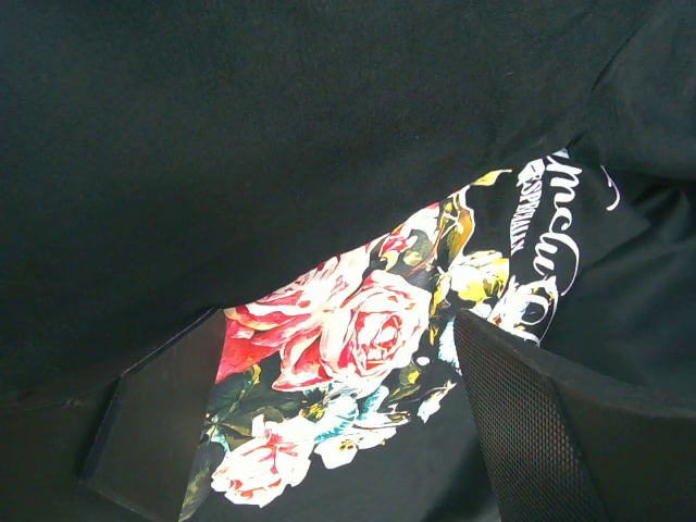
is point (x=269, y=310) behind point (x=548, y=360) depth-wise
Yes

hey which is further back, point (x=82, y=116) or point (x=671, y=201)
Point (x=671, y=201)

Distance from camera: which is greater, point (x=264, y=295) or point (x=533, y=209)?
Point (x=533, y=209)

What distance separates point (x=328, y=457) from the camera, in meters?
About 0.218 meters

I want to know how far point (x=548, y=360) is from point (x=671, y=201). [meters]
About 0.218 meters

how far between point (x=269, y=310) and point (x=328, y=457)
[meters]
About 0.103 meters

